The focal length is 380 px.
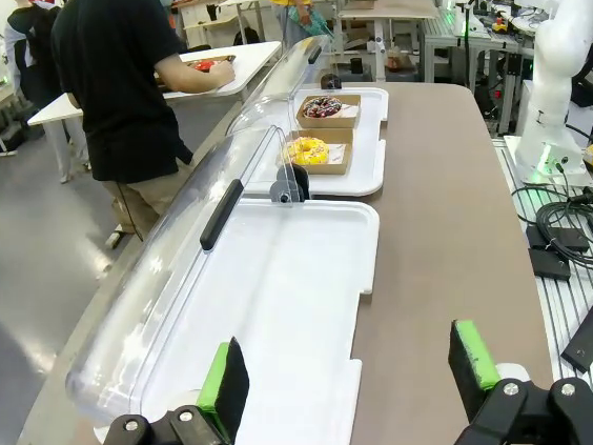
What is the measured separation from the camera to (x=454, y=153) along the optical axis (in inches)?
28.88

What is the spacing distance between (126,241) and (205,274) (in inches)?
68.54

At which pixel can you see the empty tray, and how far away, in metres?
[290,285], 0.531 metres

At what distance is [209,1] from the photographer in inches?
143.55

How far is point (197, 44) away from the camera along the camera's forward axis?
4.243 m

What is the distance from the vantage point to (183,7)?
372.5 cm

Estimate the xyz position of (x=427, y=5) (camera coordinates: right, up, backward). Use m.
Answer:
(0.858, 1.449, -2.155)

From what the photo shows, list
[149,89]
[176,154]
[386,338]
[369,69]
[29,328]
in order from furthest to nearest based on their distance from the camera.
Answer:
[369,69], [29,328], [176,154], [149,89], [386,338]

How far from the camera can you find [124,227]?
2081 millimetres

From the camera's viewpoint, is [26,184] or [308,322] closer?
[308,322]

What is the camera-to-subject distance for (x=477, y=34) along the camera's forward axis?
2.006 metres

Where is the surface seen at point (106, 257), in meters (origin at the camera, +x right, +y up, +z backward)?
(-1.094, -0.196, -2.010)

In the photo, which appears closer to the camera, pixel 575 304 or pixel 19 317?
pixel 575 304

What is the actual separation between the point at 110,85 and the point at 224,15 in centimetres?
391.6

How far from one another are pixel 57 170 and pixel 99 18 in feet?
9.088

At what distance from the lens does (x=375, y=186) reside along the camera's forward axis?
25.04 inches

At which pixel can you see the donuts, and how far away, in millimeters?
(307, 149), 749 millimeters

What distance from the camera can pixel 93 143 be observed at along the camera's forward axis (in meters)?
0.994

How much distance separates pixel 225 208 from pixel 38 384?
69.12 inches
